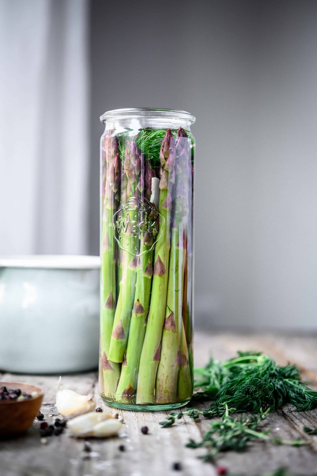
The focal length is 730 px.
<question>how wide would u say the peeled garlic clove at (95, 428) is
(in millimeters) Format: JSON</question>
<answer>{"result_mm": 15}</answer>
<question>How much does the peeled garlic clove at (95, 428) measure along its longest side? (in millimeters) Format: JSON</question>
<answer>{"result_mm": 33}</answer>
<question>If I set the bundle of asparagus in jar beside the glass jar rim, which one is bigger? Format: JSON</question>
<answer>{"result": "bundle of asparagus in jar"}</answer>
